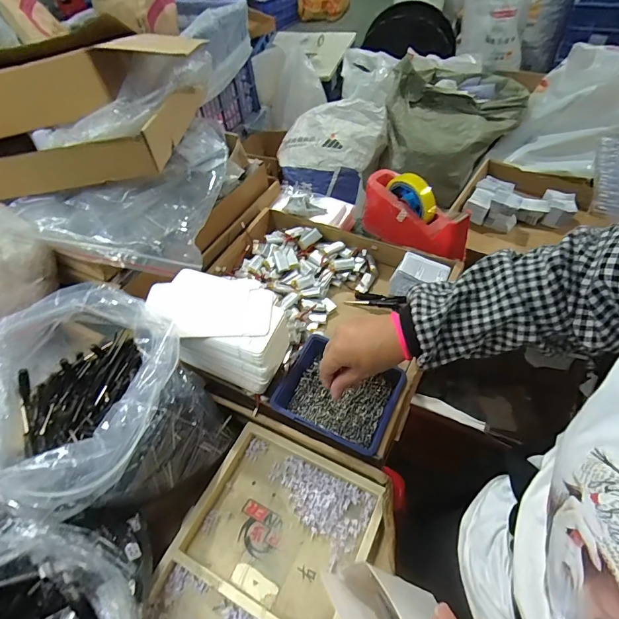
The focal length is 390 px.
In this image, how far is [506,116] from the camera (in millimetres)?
1307

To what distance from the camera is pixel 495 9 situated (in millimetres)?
2079

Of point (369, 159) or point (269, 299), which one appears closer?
point (269, 299)

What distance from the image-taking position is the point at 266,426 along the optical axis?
48.3 centimetres

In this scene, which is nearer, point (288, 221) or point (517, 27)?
point (288, 221)

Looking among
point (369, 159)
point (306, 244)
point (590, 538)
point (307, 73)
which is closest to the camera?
point (590, 538)

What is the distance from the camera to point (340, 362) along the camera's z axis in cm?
41.9

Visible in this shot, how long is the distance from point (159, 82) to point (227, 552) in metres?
0.660

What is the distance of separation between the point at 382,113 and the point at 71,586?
1459 mm

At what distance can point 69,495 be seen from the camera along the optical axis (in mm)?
320

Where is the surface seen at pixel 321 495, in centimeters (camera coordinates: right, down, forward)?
(1.4, 21.8, 45.5)

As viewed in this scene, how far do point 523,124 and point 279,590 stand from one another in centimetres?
148.6

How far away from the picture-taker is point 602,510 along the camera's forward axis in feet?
0.639

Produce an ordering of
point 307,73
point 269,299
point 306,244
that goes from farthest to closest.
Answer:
point 307,73 → point 306,244 → point 269,299

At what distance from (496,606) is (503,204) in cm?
81.7

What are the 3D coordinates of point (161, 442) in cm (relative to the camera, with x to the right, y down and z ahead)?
(-15.2, 13.7, 39.7)

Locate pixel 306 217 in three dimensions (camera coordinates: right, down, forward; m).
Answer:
(-0.006, -0.173, 0.724)

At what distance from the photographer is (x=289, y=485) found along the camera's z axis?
469 mm

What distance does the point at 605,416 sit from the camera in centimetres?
21.5

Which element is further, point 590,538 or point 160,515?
point 160,515

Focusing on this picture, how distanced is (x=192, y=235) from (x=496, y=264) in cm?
41.1

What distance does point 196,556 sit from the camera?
43.2 cm

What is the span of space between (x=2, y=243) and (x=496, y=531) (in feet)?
2.189
